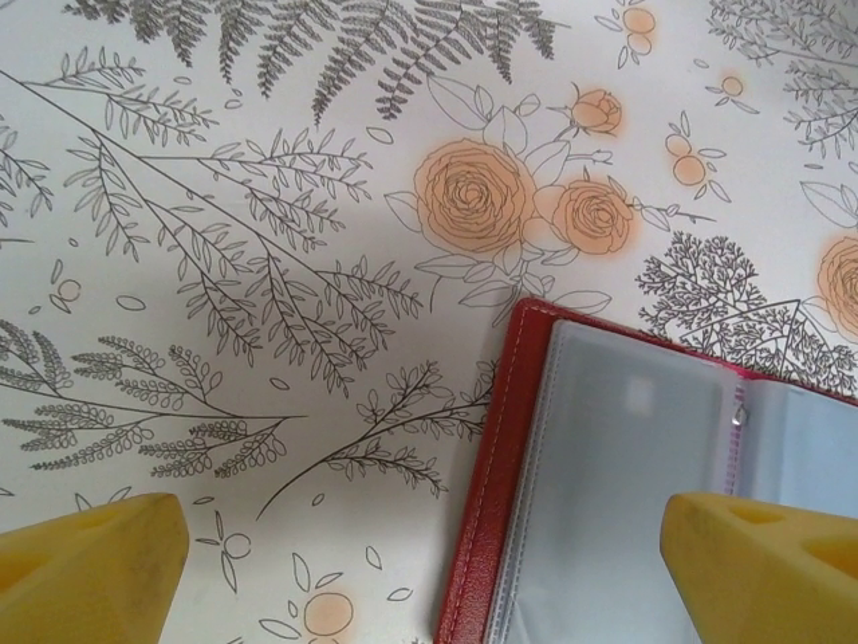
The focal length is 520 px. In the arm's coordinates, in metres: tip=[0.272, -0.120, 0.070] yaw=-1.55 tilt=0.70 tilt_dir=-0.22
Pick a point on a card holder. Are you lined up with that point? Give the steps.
Card holder: pixel (638, 421)
Going straight down, the gripper lands at: (404, 488)
Gap right in the picture ≈ 0.073 m
Gap up in the picture ≈ 0.018 m
Picture right, in the arm's axes = (cos(yaw), sin(yaw)) = (cos(-1.55), sin(-1.55)) = (0.021, -1.000)
Picture up, in the arm's axes = (-sin(yaw), cos(yaw)) = (1.000, 0.021)
Move = gap right × picture right + gap up × picture up = 0.073 × (0.021, -1.000) + 0.018 × (1.000, 0.021) = (0.020, -0.073) m
Goal = tip + move = (0.272, -0.120) + (0.020, -0.073) = (0.292, -0.193) m
Length of the move = √(0.020² + (-0.073)²) = 0.076 m
Lined up (within 0.02 m)? 0.076 ≥ 0.02, so no
